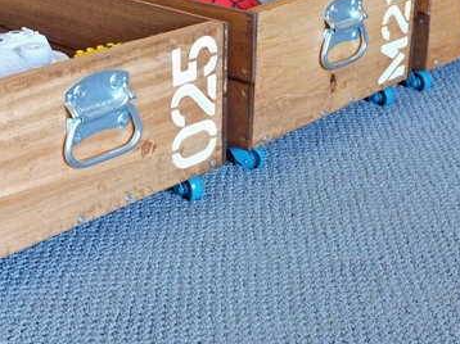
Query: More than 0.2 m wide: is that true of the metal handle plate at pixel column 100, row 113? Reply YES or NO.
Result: NO
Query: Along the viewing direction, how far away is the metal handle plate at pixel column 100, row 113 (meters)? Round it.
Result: 1.6 m
